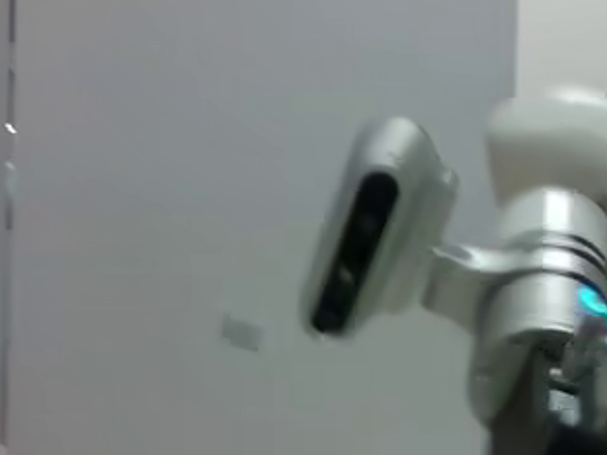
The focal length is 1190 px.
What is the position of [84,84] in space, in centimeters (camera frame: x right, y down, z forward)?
(-17.3, -11.2, 95.0)

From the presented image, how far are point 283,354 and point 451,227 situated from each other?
0.523ft

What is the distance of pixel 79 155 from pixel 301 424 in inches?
10.92

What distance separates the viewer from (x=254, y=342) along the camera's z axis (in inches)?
35.84

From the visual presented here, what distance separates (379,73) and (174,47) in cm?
16.2

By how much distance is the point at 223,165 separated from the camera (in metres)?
0.923

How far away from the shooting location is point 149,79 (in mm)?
939

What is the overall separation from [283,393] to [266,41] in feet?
0.882

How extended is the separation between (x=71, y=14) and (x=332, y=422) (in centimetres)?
38.2

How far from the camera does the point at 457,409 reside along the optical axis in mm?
875

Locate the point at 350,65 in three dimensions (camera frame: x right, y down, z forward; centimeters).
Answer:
(3.5, -12.1, 90.6)

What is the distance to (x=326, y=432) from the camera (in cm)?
89.5

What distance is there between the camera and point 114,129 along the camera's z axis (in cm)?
94.3

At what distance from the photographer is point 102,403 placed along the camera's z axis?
3.065ft

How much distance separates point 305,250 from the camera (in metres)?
0.906

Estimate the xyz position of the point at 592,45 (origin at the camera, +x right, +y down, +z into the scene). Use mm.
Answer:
(546, -341, 2308)

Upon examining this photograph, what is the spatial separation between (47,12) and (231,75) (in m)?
0.161

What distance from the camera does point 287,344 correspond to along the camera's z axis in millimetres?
905
